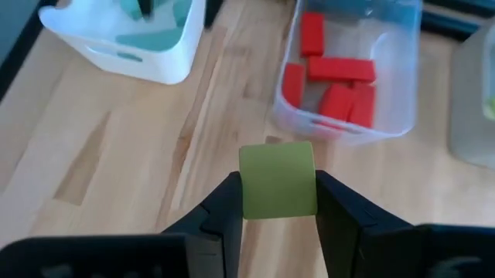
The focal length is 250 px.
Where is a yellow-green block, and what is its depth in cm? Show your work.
Location: (275, 164)
Edge pixels: (275, 144), (280, 217)
Apparent size = √((280 - 275)² + (217 - 144)²) = 73 px
Real size ≈ 2.9 cm
Distance = focal length × real size / apparent size = 250 × 2.9 / 73 = 9.9 cm
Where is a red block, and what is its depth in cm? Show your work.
Location: (313, 18)
Edge pixels: (301, 34), (323, 34)
Apparent size = 323 - 301 = 22 px
Real size ≈ 3.1 cm
Distance = focal length × real size / apparent size = 250 × 3.1 / 22 = 35.2 cm
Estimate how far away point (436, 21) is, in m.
0.369
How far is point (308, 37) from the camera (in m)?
0.336
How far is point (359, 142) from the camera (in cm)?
29.9
